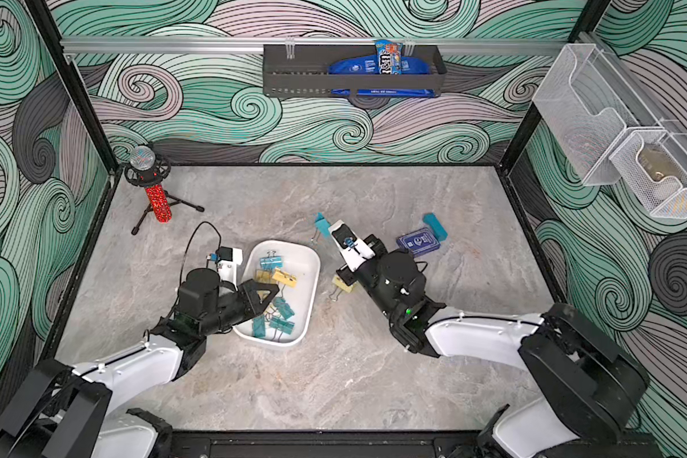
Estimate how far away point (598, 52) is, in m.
0.863
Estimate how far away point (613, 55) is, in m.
0.858
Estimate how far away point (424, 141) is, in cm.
122.1
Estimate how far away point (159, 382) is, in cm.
59.4
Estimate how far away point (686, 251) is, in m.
0.711
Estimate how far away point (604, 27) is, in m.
0.893
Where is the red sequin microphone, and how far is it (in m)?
(146, 169), 0.876 m
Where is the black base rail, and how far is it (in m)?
(180, 457), 0.743 m
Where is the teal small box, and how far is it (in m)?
(439, 231), 1.066 m
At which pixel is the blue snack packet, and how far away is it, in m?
(389, 52), 0.921 m
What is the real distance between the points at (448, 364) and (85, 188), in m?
1.000
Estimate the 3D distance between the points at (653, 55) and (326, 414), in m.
0.914
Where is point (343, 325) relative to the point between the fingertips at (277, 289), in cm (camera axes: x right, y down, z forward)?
14.3, 9.5, 7.2
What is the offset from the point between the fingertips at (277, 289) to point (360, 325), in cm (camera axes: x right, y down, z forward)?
18.1, 9.5, 7.1
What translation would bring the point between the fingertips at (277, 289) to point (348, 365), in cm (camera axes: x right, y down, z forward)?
14.7, 16.2, 1.5
